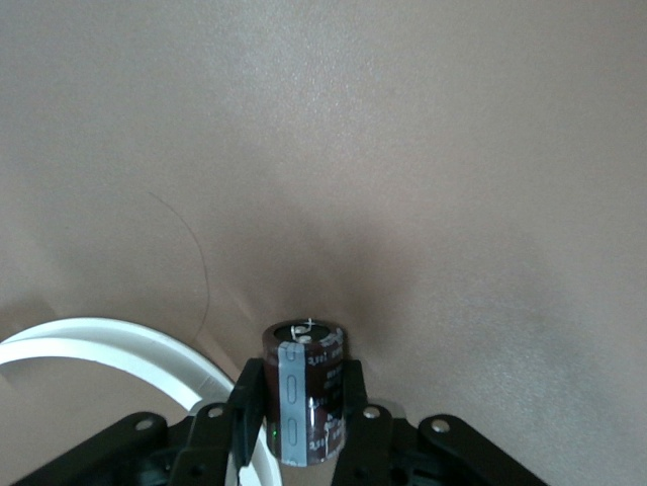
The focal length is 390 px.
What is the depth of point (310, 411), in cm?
13.7
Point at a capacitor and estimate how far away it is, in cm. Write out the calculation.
Pixel: (301, 348)
Edges: (303, 319), (304, 466)
Size in pixels = sqrt((304 - 303)^2 + (466 - 319)^2) = 147 px
Real size ≈ 5.2 cm
Depth = focal length * real size / size in pixels = 390 * 5.2 / 147 = 13.8 cm
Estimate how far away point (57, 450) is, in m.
0.18
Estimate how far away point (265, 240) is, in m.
0.16
